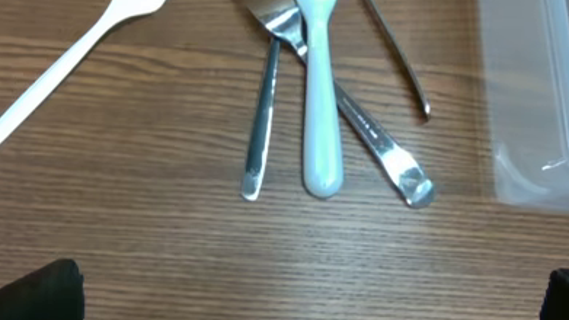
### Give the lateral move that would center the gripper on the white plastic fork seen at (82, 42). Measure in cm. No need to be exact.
left: 14 cm

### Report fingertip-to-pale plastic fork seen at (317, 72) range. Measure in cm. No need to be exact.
19 cm

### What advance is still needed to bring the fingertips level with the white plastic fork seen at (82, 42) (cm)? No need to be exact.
20 cm

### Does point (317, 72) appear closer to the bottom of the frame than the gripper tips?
no

